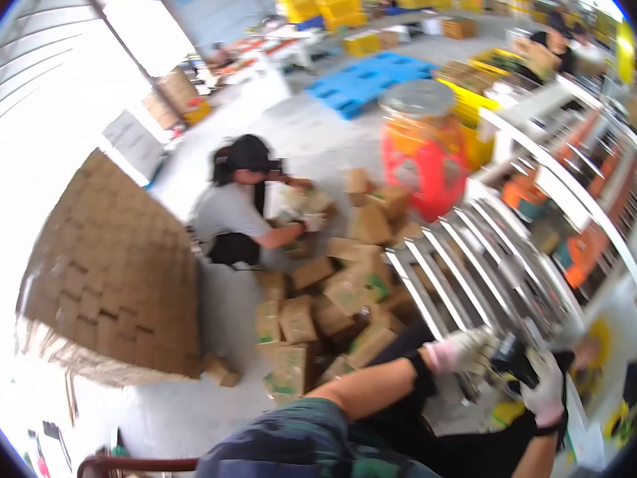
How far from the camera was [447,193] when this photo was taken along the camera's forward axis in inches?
43.15

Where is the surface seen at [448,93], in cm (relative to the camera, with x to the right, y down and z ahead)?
(55.2, -61.0, 78.8)

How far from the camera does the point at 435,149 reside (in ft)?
2.89

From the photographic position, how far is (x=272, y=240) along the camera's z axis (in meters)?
1.08

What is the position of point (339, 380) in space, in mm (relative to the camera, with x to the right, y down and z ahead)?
(30, 205, 311)

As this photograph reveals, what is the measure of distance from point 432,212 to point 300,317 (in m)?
0.80

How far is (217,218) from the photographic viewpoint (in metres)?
1.07

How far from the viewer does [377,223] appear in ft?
3.36

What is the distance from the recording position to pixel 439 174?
3.311ft

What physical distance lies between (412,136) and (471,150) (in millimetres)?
609

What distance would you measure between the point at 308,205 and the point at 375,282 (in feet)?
2.47

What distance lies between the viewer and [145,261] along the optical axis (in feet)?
3.48

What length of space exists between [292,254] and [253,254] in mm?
222

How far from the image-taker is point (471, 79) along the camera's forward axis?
124.0 centimetres

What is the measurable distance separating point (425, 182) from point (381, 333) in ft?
2.29

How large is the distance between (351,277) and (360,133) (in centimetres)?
140.1

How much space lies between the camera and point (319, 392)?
0.993 ft

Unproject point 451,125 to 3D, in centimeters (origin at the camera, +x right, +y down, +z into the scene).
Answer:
(56.4, -47.4, 83.8)
